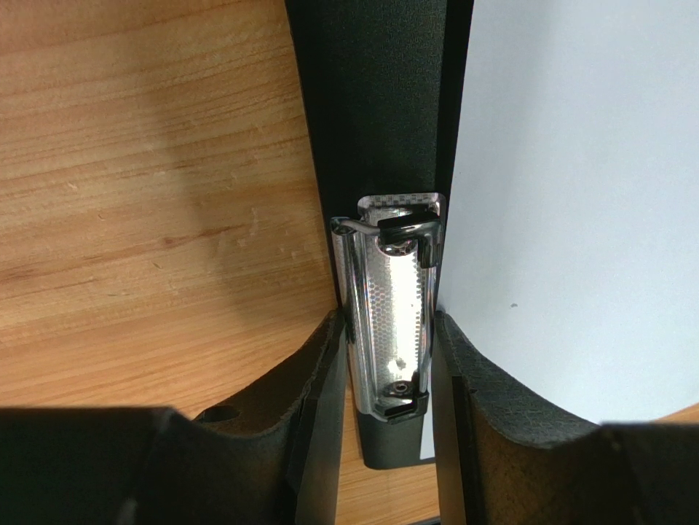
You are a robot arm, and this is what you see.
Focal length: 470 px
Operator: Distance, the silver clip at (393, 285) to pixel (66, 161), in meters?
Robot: ~0.084m
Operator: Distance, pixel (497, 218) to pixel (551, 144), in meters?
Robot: ~0.025m
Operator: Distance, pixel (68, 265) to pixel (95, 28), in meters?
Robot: ~0.060m
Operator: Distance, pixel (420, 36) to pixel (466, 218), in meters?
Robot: ~0.053m
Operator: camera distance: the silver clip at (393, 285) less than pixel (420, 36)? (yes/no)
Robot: No
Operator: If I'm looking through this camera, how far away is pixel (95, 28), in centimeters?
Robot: It's about 9.2cm away.
